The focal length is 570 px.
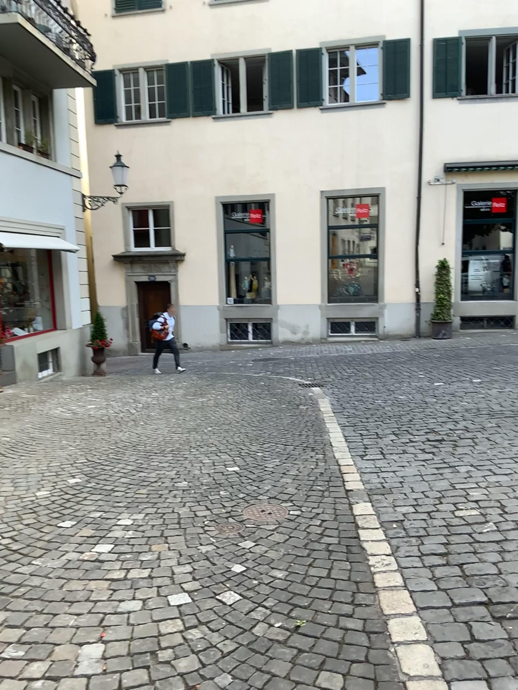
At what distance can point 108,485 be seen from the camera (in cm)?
432

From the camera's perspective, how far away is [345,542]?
10.7 feet

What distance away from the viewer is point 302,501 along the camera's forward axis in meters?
3.91

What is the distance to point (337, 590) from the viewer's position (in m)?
2.73

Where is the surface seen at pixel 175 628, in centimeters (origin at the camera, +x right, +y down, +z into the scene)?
(-36, 120, 242)

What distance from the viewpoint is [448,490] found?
3.96 m

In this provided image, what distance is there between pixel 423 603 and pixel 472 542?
74 centimetres

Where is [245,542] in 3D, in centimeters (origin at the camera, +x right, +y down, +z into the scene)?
(-8, 114, 328)

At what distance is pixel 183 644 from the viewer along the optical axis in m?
2.31

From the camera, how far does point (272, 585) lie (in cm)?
279

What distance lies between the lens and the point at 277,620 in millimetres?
2482

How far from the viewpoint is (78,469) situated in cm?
474

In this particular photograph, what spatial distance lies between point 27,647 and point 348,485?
8.10 ft

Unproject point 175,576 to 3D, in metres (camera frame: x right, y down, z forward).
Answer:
(-0.42, 1.17, 2.87)
